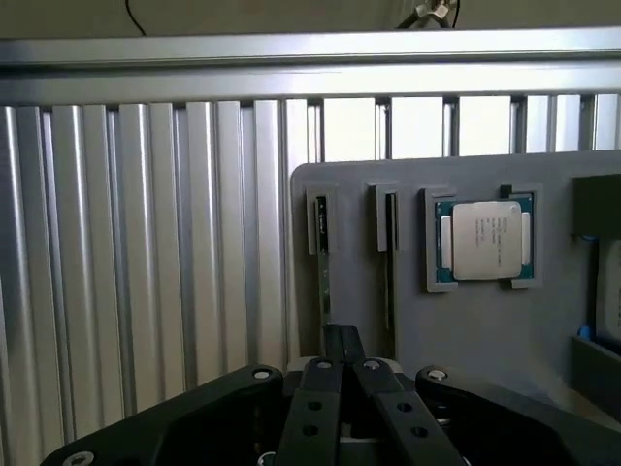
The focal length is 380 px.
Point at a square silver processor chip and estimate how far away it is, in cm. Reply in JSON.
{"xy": [486, 227], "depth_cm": 20.6}
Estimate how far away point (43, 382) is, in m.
0.24
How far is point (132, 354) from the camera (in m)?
0.24
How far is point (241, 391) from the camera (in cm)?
9.7
